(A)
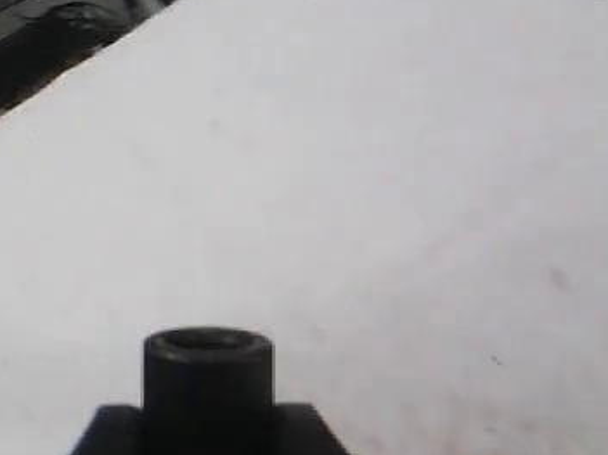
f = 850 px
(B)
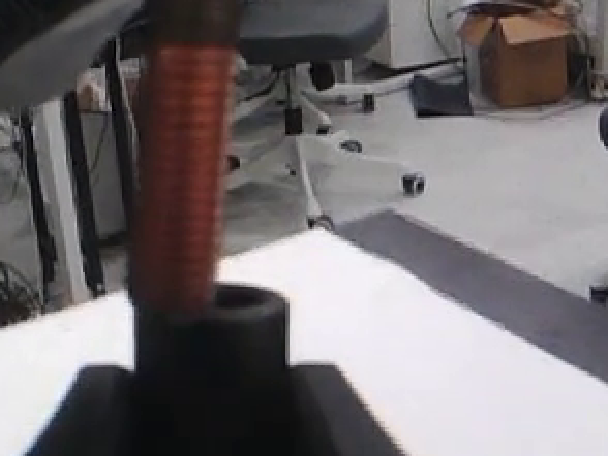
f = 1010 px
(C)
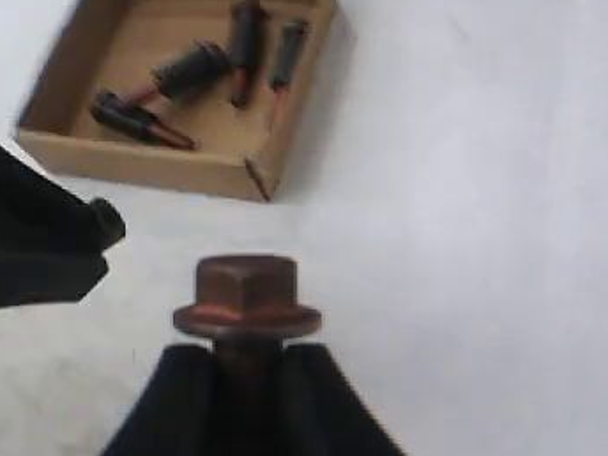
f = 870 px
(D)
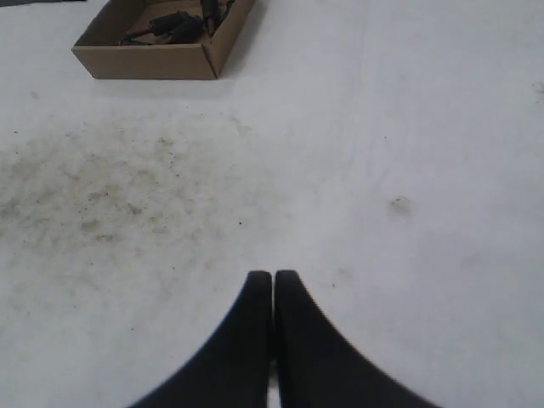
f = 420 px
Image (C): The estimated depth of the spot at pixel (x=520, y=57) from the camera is 47.3 cm.
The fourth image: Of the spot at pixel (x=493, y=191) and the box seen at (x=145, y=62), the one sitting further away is the box seen at (x=145, y=62).
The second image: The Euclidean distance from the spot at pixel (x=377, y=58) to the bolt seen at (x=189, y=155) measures 361.2 cm.
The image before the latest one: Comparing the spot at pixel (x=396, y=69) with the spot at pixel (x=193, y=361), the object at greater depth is the spot at pixel (x=396, y=69).
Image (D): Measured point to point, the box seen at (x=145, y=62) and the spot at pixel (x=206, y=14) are 9.6 cm apart.
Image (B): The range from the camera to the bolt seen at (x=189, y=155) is 9.5 cm.
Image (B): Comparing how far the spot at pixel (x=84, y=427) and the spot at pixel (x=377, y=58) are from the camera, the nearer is the spot at pixel (x=84, y=427).
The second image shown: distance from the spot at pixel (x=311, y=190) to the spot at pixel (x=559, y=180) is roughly 65.1 cm
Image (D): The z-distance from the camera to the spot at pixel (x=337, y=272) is 26.5 cm.
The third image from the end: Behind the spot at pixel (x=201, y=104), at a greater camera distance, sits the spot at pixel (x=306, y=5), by 267.1 cm.
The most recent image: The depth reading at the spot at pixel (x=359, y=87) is 36.1 cm.
